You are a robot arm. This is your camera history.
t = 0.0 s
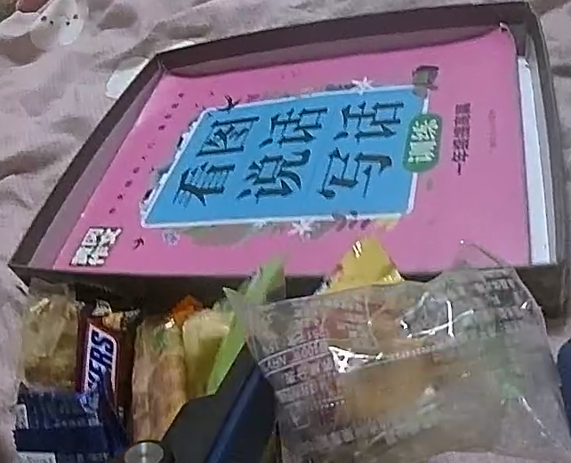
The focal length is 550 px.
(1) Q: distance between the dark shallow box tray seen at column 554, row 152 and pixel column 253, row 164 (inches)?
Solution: ~7.0 inches
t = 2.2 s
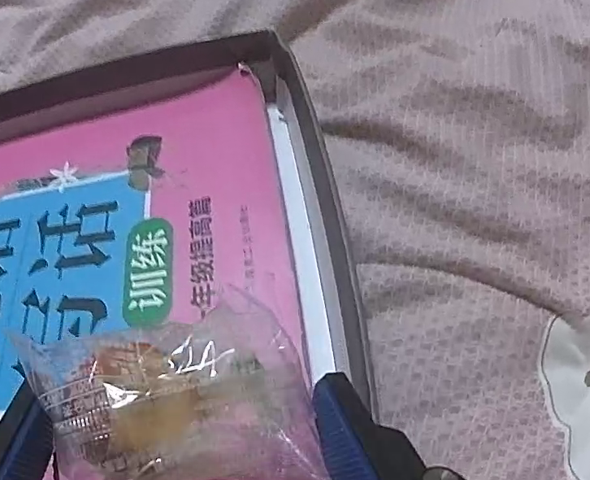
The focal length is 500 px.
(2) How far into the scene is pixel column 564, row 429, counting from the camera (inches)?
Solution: ~5.6 inches
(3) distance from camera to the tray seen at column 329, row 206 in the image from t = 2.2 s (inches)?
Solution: ~6.6 inches
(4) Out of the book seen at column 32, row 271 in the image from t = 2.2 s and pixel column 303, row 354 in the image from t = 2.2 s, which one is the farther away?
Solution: The book seen at column 32, row 271 in the image from t = 2.2 s
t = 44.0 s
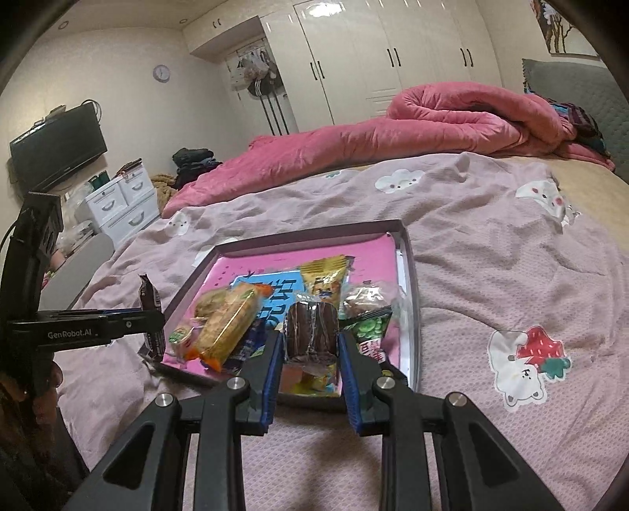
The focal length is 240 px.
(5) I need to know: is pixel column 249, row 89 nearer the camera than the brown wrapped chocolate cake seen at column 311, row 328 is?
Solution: Nope
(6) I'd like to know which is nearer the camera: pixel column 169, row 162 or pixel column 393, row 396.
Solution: Pixel column 393, row 396
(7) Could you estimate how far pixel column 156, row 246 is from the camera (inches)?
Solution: ~21.5 inches
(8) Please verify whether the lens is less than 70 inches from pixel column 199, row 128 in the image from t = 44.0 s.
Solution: Nope
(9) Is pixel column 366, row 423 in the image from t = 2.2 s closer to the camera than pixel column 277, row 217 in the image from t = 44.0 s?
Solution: Yep
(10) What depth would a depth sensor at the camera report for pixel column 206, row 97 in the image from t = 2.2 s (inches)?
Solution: ~9.4 inches
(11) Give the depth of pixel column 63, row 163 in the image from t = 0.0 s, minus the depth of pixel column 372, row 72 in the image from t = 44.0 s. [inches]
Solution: -50.6 inches
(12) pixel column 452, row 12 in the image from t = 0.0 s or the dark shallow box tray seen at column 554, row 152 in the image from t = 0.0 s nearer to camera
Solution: The dark shallow box tray seen at column 554, row 152 in the image from t = 0.0 s
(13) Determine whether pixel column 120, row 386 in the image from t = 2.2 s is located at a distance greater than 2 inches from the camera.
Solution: Yep
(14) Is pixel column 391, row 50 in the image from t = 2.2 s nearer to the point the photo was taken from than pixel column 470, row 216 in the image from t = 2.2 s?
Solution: Nope
